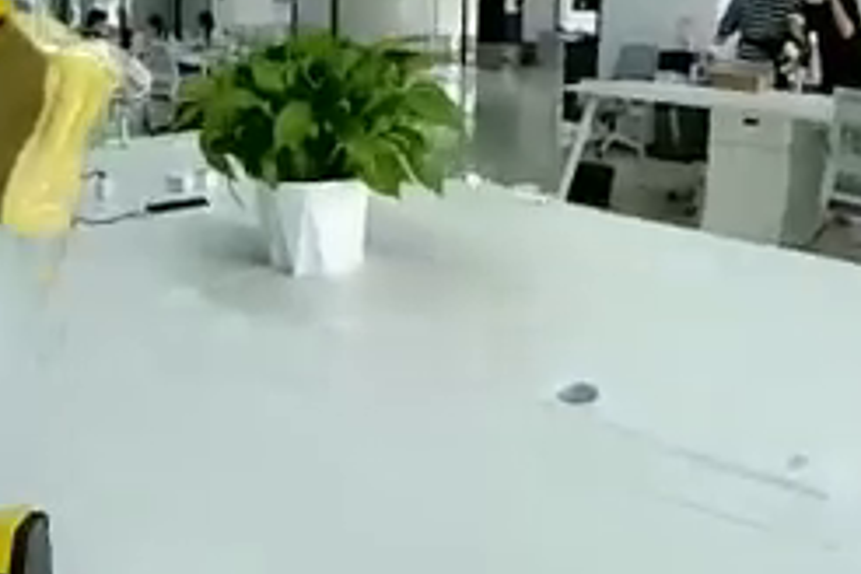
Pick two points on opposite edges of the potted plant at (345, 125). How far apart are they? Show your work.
Actual size ≈ 25.9 cm
Edge pixels: (257, 187), (427, 70)
Apparent size = √((427 − 257)² + (187 − 70)²) = 206 px
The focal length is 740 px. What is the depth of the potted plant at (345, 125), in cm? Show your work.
Distance from the camera = focal length × actual size / apparent size = 740 × 25.9 / 206 = 93.0 cm
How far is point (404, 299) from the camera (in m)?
0.872
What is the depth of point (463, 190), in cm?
140.6
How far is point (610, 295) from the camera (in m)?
0.896
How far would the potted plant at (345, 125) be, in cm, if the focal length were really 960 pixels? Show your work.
Distance from the camera = focal length × actual size / apparent size = 960 × 25.9 / 206 = 120.7 cm
